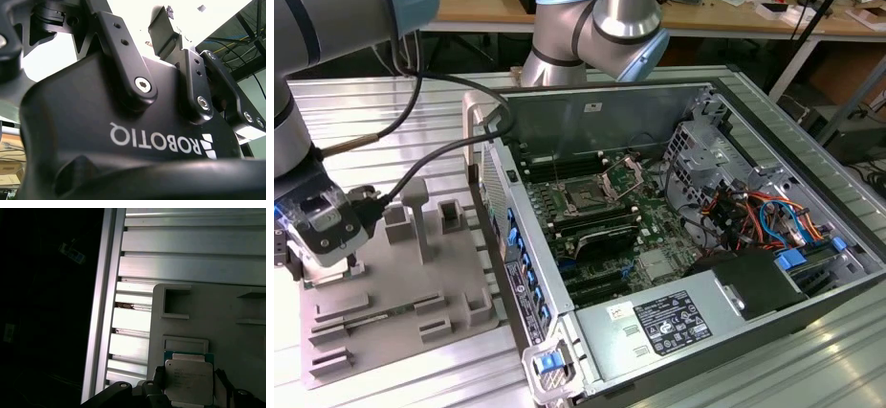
Prompt: Which is nearer to us in this shot, the ribbed aluminium table at (187, 262) or the cpu at (189, 379)?
1) the ribbed aluminium table
2) the cpu
Response: 2)

Prompt: the depth at the grey tray at (232, 316)?
1) 200 millimeters
2) 399 millimeters
Response: 1)

Prompt: Compute the depth of pixel (224, 283) in camera coordinates.
1) 115 millimeters
2) 213 millimeters
Response: 2)

Prompt: How far is pixel (233, 368) from me, looking through this camera?
1) 195 millimeters
2) 355 millimeters
Response: 1)

Prompt: Need the closer of pixel (84, 326) and pixel (132, 295) to the camera.
1) pixel (84, 326)
2) pixel (132, 295)
Response: 2)

